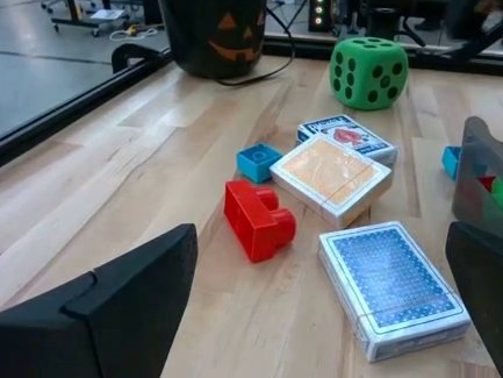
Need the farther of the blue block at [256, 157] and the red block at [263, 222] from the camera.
the blue block
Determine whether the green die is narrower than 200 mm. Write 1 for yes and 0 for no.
1
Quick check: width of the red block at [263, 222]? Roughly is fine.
42 mm
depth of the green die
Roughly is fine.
477 mm
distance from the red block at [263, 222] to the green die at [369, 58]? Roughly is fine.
297 mm
